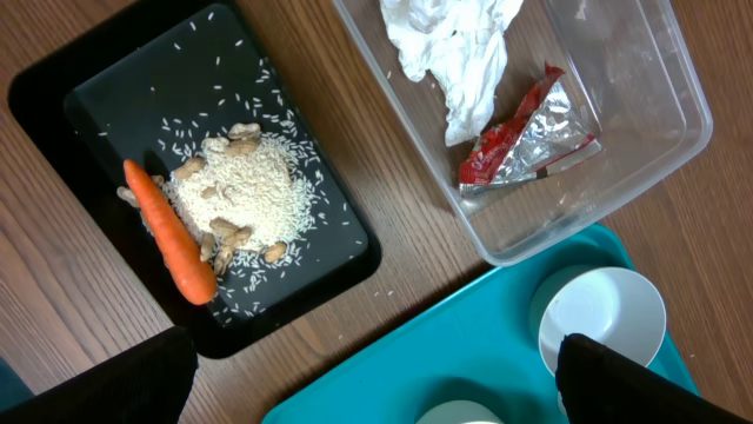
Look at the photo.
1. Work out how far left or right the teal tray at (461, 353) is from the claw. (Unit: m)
right: 0.085 m
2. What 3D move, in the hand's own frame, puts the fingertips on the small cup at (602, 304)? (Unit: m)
right: 0.225 m, down: 0.177 m, forward: 0.231 m
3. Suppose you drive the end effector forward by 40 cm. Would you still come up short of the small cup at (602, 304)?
no
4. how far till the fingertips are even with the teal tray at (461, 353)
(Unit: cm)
21.4 cm
